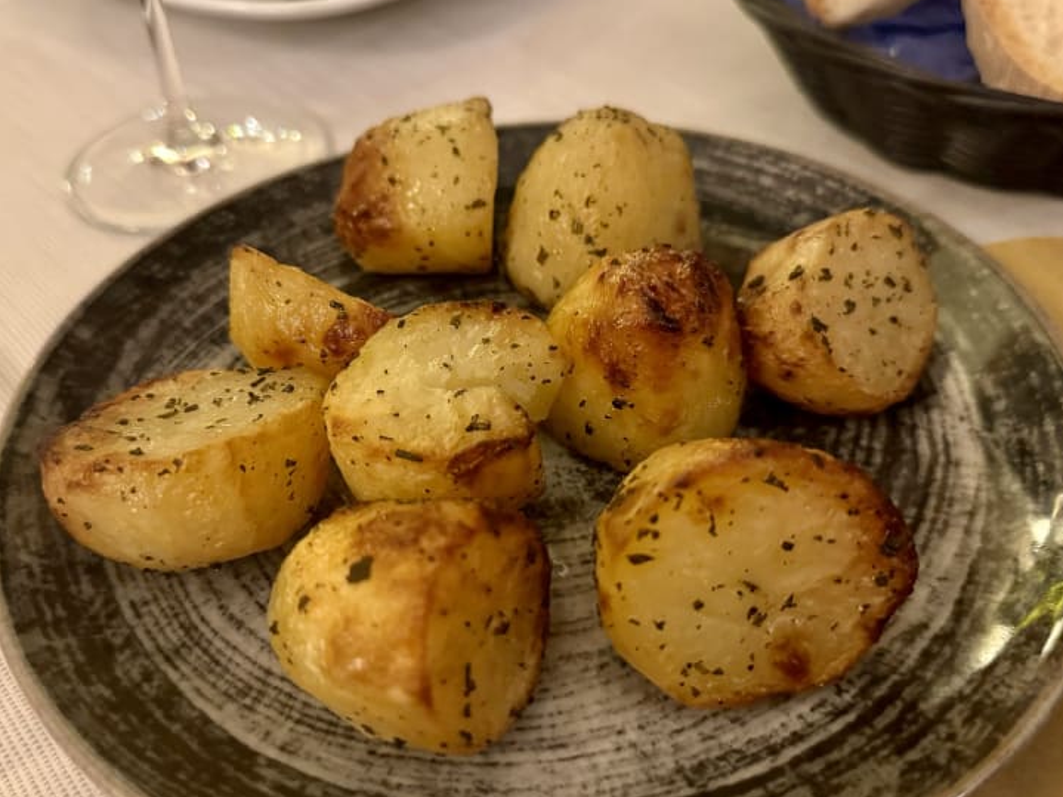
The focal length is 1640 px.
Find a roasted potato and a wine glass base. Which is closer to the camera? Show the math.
Roasted potato: pixel (747, 570), depth ≈ 29.3 cm
Wine glass base: pixel (188, 161), depth ≈ 46.7 cm
Depths: 29.3 < 46.7
Closer to the camera: roasted potato
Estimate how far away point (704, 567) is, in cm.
29.3
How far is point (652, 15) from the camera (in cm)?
51.8
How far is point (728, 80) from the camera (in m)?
0.48
